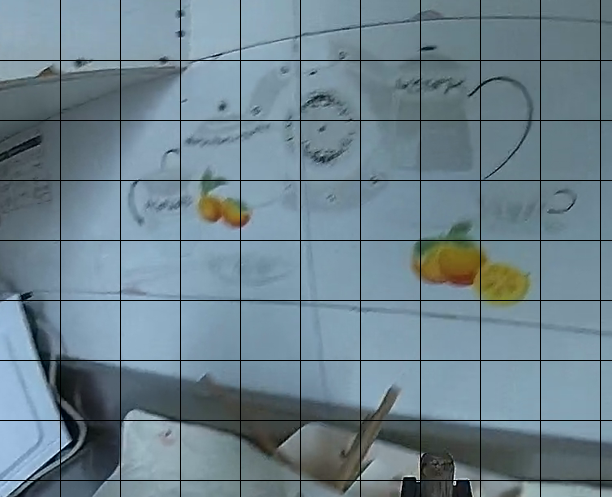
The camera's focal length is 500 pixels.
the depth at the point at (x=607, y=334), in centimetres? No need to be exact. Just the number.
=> 34
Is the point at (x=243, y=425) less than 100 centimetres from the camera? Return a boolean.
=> True
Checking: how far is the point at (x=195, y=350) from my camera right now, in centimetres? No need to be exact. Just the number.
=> 58
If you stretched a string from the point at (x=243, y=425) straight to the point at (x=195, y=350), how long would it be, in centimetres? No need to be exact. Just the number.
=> 11
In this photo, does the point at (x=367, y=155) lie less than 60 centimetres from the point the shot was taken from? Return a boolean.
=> True
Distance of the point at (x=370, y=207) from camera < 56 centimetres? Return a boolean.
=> True
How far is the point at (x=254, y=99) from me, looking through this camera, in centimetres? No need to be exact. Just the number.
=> 45
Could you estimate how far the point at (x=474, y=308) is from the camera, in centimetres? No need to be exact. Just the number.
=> 40
